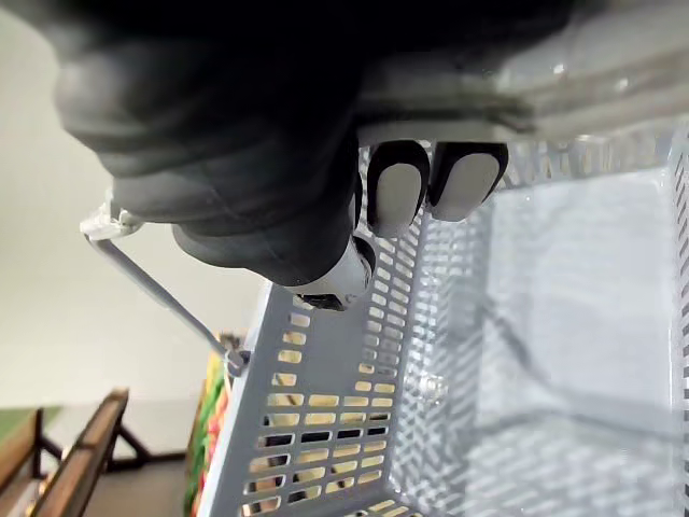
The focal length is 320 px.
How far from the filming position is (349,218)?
0.078 metres

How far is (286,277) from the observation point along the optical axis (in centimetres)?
8.5

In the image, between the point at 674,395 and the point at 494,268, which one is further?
the point at 494,268

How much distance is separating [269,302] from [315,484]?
138 mm

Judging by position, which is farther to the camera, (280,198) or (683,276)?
(683,276)

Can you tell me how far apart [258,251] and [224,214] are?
0.013 meters

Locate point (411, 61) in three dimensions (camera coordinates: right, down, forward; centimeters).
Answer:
(1.3, -3.6, 5.6)

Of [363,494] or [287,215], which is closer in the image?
[287,215]

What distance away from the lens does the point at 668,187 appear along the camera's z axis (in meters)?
0.233

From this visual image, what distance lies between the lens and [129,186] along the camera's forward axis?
6.0 cm

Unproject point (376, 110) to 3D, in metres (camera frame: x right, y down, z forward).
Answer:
(0.008, -0.032, 0.064)

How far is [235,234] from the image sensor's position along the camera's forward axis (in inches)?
2.72

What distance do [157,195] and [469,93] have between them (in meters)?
0.060

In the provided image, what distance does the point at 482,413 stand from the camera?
0.274 meters

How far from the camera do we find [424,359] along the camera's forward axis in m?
0.313

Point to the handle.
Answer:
(163, 292)

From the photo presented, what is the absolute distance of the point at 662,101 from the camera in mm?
49

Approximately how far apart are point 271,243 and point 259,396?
0.154m
